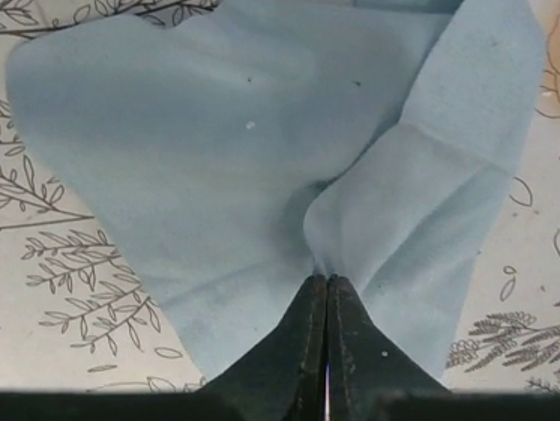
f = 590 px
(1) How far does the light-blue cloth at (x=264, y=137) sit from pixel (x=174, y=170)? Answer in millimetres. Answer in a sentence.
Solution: Pixel (x=174, y=170) and the light-blue cloth at (x=264, y=137) sit about 22 mm from each other.
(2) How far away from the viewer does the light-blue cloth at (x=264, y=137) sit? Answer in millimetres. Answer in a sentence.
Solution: From the viewpoint of this photo, the light-blue cloth at (x=264, y=137) is 138 mm away.
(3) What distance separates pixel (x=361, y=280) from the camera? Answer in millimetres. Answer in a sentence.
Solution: The distance between the camera and pixel (x=361, y=280) comes out to 157 mm.
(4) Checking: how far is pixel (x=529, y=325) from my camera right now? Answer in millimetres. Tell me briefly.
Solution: The camera is separated from pixel (x=529, y=325) by 173 mm.
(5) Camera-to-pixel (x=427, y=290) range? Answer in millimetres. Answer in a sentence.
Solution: In this image, the depth of pixel (x=427, y=290) is roughly 162 mm.
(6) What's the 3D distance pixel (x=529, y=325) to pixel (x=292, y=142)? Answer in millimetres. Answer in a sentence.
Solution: A string stretched from pixel (x=529, y=325) to pixel (x=292, y=142) would measure 95 mm.
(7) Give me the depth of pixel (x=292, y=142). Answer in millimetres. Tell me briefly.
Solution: Pixel (x=292, y=142) lies at roughly 139 mm from the camera.
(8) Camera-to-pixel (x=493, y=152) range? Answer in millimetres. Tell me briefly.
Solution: The camera depth at pixel (x=493, y=152) is 144 mm.
